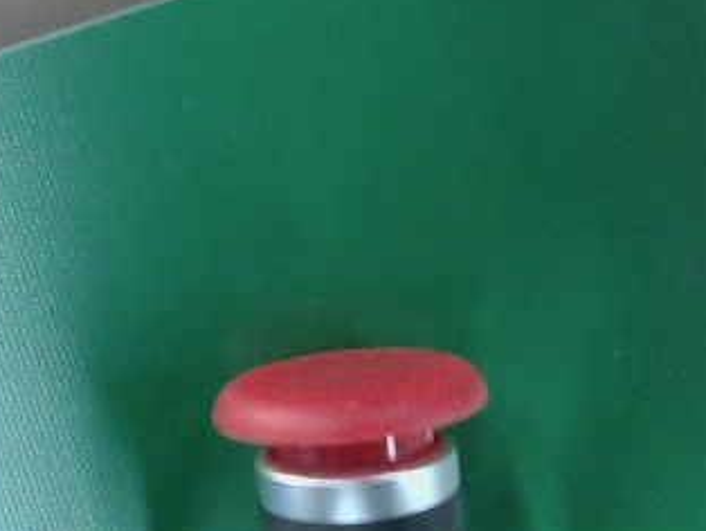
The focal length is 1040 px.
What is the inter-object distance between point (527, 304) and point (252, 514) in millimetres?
55

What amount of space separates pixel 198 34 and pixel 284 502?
72mm

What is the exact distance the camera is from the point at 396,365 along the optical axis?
15.7 centimetres

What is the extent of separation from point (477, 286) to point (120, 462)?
0.064m

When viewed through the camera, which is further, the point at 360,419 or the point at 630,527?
the point at 630,527

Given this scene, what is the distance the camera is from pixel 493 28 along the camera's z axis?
0.165 meters

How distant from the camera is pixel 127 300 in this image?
0.164 m

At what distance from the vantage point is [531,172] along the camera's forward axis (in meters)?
0.168

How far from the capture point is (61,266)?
16.2cm

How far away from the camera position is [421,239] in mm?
167

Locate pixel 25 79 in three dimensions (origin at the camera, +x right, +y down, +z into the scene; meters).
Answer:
(-0.051, -0.029, 0.158)

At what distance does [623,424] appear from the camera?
17.2cm

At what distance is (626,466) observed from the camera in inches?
6.78

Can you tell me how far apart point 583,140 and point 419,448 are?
5.5cm

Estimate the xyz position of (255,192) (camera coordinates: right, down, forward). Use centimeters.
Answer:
(-1.5, -1.2, 16.4)

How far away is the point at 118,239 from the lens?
0.163 meters

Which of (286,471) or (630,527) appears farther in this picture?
(630,527)

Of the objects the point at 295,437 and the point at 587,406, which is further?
the point at 587,406

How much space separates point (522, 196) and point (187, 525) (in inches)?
2.96

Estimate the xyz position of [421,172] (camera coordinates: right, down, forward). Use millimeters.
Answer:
(11, -15, 167)
